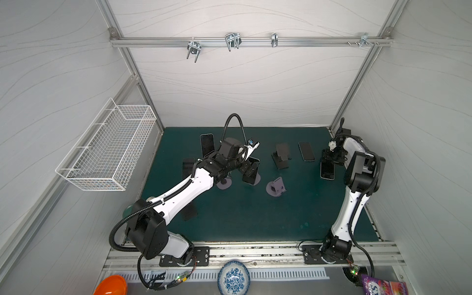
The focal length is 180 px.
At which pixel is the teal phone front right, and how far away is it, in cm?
(306, 150), 111.9 cm
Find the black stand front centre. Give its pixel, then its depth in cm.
(190, 211), 87.3 cm
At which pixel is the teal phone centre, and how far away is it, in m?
(247, 176), 0.732 m
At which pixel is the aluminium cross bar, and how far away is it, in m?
(381, 41), 0.807 m
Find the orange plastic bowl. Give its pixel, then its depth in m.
(115, 284), 0.666 m
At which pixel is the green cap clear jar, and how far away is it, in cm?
(128, 209), 77.4 cm
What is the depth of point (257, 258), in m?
0.747
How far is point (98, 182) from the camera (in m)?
0.562
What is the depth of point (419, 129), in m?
0.677
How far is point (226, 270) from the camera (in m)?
0.694
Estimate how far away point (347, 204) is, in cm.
63.5
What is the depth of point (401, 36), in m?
0.752
